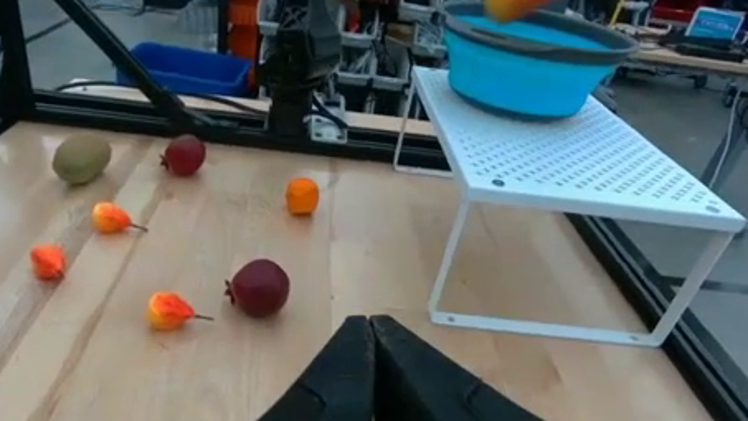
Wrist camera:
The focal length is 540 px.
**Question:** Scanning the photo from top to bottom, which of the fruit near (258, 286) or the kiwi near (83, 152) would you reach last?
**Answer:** the fruit

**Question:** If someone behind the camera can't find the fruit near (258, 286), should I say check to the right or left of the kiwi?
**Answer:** right

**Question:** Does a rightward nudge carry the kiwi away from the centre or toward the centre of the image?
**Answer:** toward the centre

